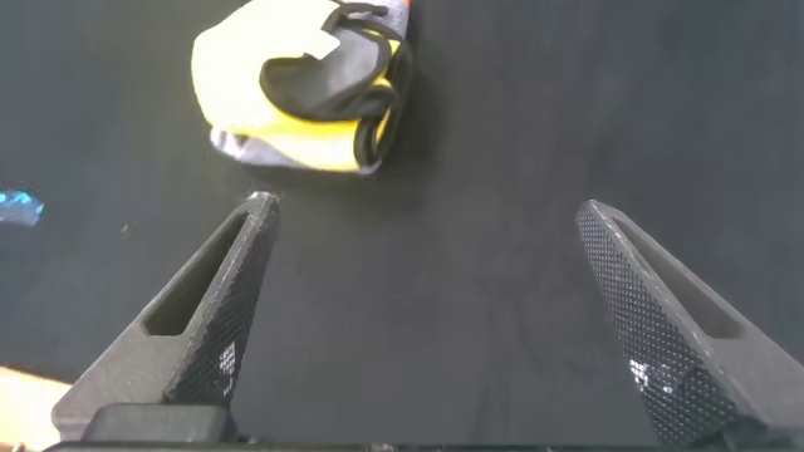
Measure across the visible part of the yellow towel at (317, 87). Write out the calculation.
Actual size ~ 17.7 cm
Opposite edges: (194, 87), (408, 87)
Apparent size = 408 - 194 = 214 px
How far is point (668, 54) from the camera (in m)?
0.392
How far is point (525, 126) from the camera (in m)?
0.390
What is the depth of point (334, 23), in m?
0.344
